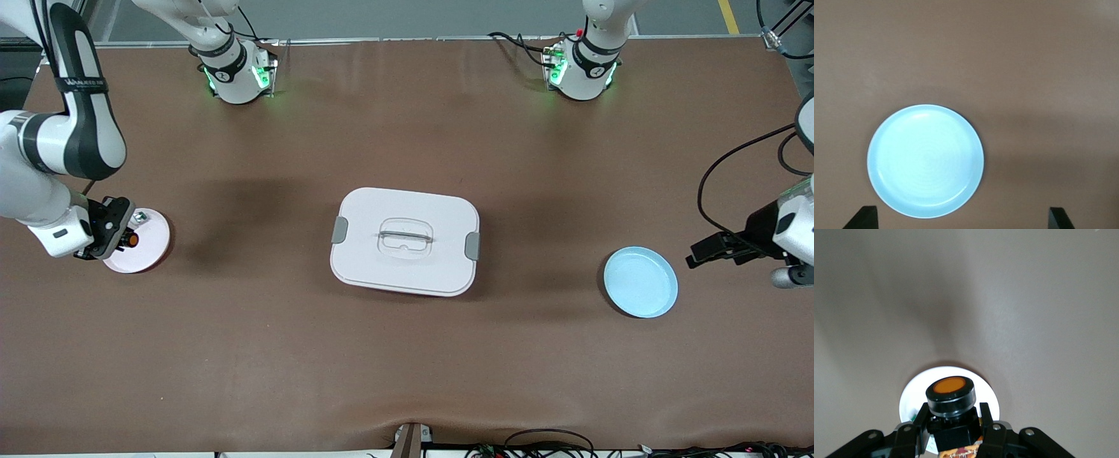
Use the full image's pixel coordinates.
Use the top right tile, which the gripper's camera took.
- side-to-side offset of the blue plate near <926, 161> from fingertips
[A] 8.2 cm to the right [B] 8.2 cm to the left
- [B] 8.2 cm to the left
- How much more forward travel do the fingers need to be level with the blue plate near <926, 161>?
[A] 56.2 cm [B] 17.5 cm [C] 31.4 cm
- [C] 31.4 cm
